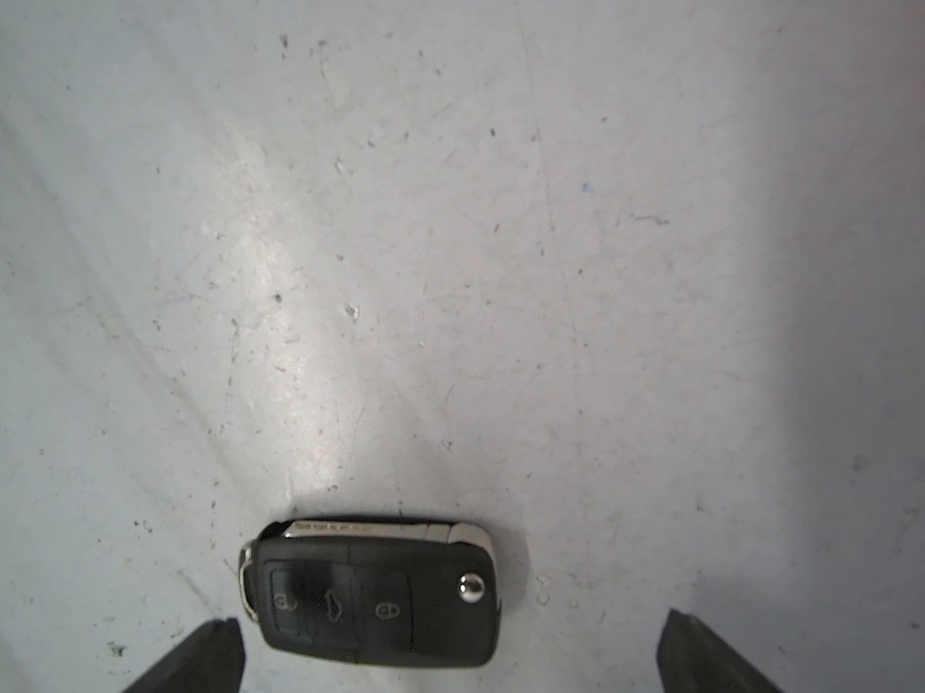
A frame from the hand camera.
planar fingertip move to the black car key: 1.9 centimetres left, 0.1 centimetres up
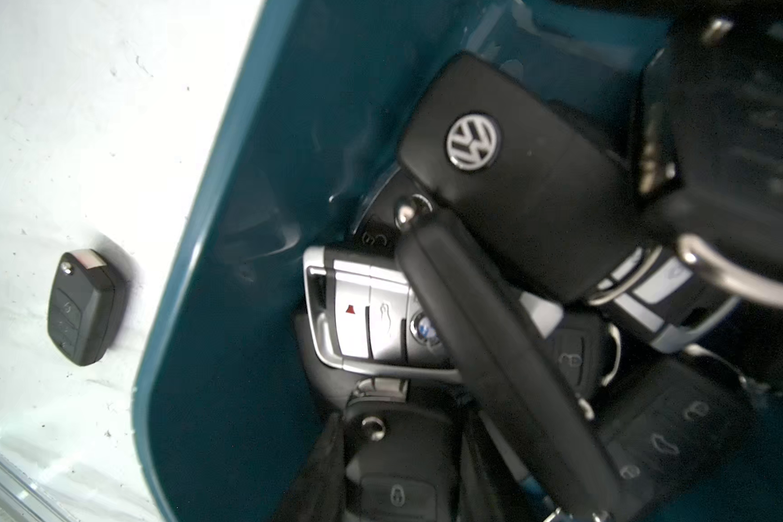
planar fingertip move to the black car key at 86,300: 16.2 centimetres left, 0.1 centimetres up
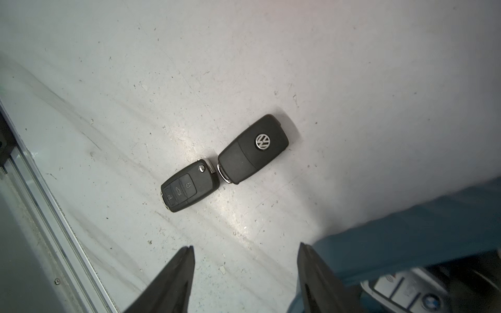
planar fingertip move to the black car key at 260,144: 1.3 centimetres right, 3.1 centimetres up
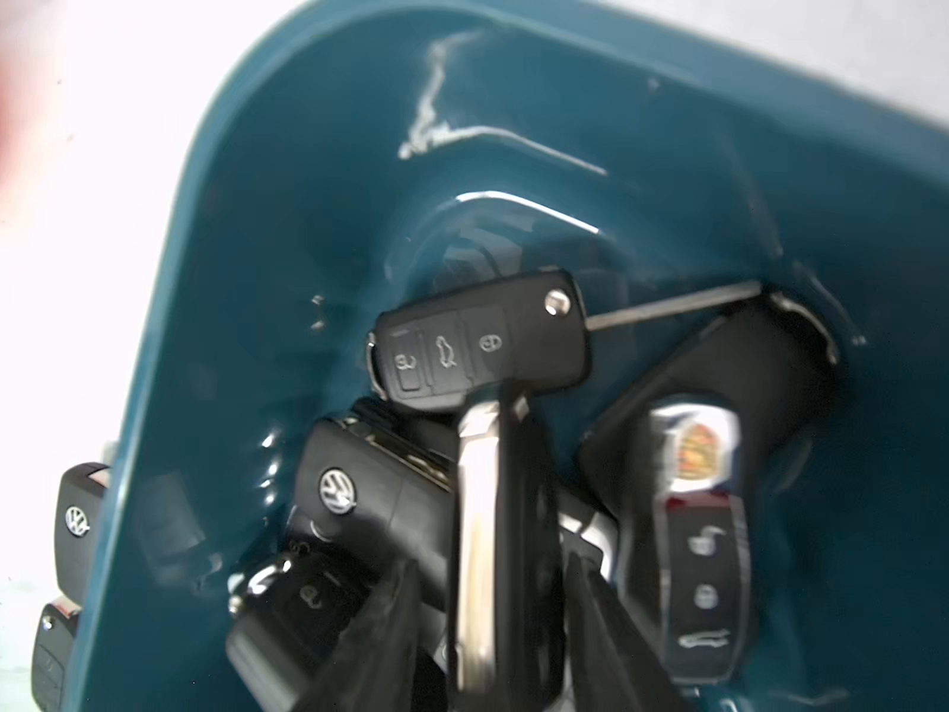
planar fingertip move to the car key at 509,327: 0.5 centimetres right, 4.5 centimetres up
